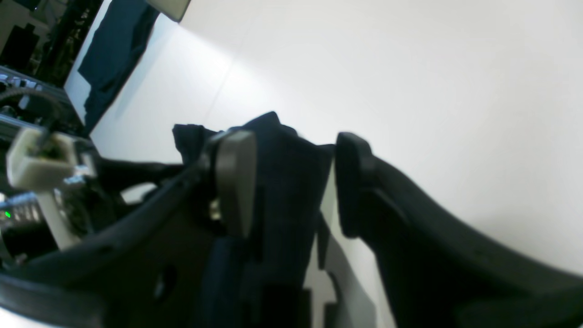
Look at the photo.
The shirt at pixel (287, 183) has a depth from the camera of 20.5 centimeters.
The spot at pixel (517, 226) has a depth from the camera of 14.0 centimeters.
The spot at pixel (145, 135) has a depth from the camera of 46.1 centimeters.
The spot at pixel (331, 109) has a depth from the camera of 23.4 centimeters.
